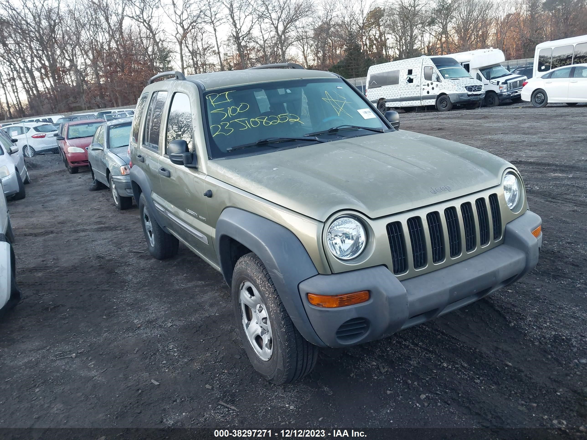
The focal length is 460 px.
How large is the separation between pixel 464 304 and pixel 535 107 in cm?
1795

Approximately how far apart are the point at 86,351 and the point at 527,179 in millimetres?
6948

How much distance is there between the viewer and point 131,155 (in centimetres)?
564

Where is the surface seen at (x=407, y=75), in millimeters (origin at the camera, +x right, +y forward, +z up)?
(5452, 21969, 6923)

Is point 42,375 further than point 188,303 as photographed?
No

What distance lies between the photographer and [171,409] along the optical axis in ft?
9.57

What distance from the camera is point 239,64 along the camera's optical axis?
5141 cm

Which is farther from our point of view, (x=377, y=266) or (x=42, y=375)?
(x=42, y=375)

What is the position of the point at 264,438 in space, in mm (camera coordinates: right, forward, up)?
(-166, 2605, -1241)

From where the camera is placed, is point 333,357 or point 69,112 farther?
point 69,112

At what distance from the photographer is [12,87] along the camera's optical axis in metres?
51.7

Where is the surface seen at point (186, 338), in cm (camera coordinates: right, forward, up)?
(-88, 379, -98)

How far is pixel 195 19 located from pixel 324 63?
15.6m

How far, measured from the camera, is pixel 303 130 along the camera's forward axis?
12.5ft

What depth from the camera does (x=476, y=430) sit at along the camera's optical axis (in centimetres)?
246

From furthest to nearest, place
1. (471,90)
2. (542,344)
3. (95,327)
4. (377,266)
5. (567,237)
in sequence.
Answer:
(471,90) > (567,237) > (95,327) > (542,344) > (377,266)

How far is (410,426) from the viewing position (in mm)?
2545

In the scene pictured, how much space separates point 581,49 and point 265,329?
71.8 feet

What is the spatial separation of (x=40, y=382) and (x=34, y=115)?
5675cm

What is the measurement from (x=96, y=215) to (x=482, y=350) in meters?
7.51

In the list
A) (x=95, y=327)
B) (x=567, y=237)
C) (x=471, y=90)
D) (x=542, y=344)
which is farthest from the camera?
(x=471, y=90)

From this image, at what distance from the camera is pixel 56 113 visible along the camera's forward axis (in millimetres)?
50375

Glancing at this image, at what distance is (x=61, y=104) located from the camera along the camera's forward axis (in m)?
50.5
